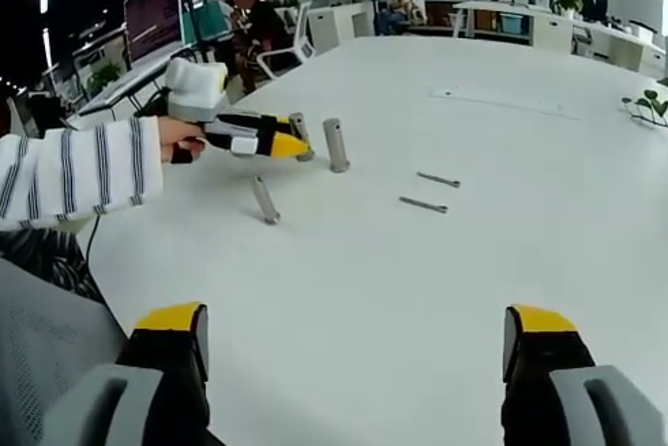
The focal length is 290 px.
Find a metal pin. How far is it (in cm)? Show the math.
Position in the image: (340, 162)
Opposite edges: (332, 119), (341, 171)
Span in pixels = sqrt((341 - 332)**2 + (171 - 119)**2) = 53 px
Real span ~ 6.5 cm
Depth = focal length * real span / span in pixels = 290 * 6.5 / 53 = 35.6 cm
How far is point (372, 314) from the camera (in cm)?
20.3
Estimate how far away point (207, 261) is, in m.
0.270
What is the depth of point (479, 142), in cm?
36.0
